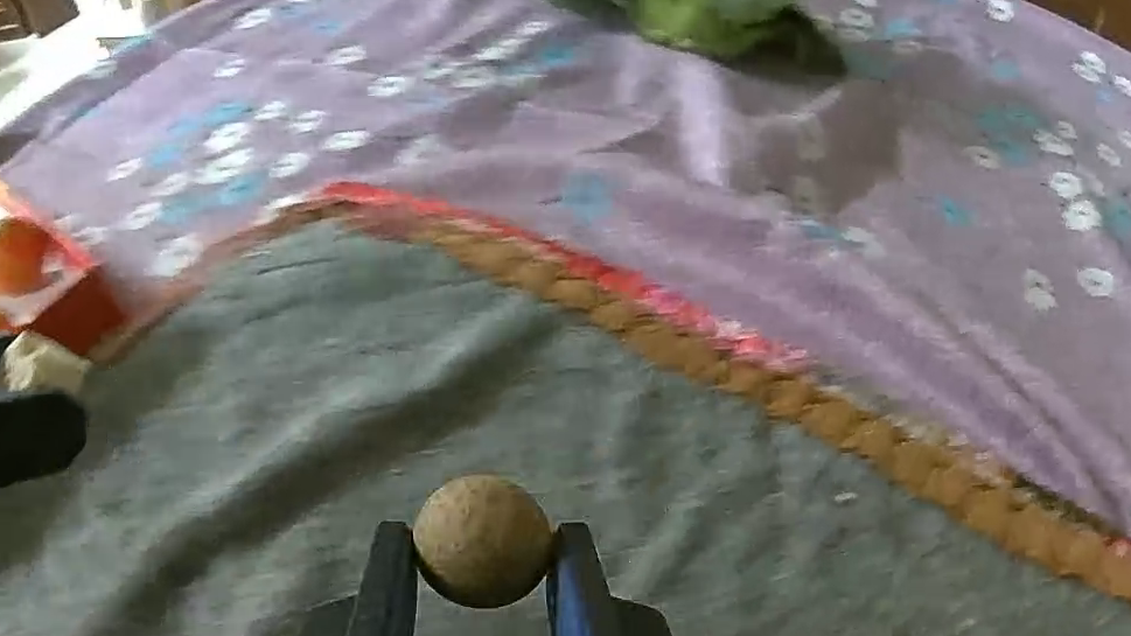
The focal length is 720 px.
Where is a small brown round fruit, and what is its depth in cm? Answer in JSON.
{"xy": [483, 533], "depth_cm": 11.0}
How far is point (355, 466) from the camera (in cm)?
19.4
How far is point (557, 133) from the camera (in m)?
0.294
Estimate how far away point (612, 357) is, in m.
0.204
